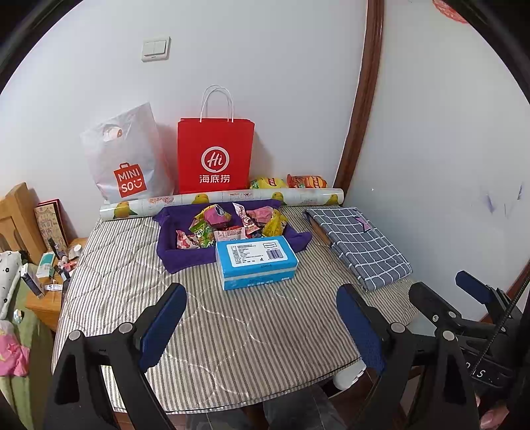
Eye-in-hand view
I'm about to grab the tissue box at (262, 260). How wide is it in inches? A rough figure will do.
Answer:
It's about 4 inches across.
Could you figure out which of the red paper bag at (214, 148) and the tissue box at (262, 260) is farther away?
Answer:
The red paper bag.
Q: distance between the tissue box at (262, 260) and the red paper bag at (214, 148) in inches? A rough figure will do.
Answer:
Around 14 inches, point to point.
